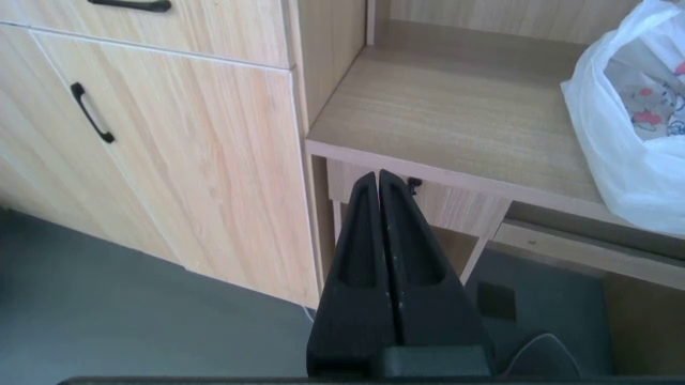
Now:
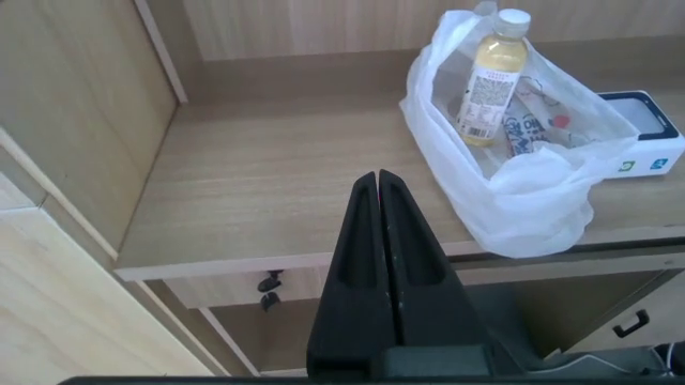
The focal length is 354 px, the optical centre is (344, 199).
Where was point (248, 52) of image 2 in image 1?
[430, 19]
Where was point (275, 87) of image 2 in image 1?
[447, 49]
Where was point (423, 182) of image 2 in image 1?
[567, 150]
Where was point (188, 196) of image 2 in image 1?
[364, 108]
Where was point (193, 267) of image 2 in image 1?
[359, 155]
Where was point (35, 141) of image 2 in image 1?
[304, 25]
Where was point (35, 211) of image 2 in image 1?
[286, 73]
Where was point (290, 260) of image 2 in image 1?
[435, 172]
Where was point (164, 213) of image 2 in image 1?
[344, 115]
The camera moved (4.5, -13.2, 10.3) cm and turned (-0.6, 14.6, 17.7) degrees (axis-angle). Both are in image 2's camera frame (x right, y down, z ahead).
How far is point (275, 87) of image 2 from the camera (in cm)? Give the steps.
Match in image 1: (447, 49)
Lens distortion: small
With the camera's turn undone = (447, 49) rotated by (0.6, -14.6, -17.7) degrees = (306, 38)
Shift in y = 38 - 87 = -49 px
Pixels from centre = 38 - 199 = -161 px
Depth = (focal length · move down - pixels from centre · move ahead) / shift = (354 · (-13.2) - (-161) · 10.3) / (-49) = (-4672.8 - (-1658.3)) / (-49) = -3014.5 / (-49) = 61.5 cm
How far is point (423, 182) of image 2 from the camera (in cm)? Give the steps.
Match in image 1: (567, 150)
Lens distortion: small
With the camera's turn undone = (567, 150) rotated by (0.6, -14.6, -17.7) degrees = (436, 106)
Shift in y = 106 - 182 = -76 px
Pixels from centre = 106 - 199 = -93 px
Depth = (focal length · move down - pixels from centre · move ahead) / shift = (354 · (-13.2) - (-93) · 10.3) / (-76) = (-4672.8 - (-957.9)) / (-76) = -3714.9 / (-76) = 48.9 cm
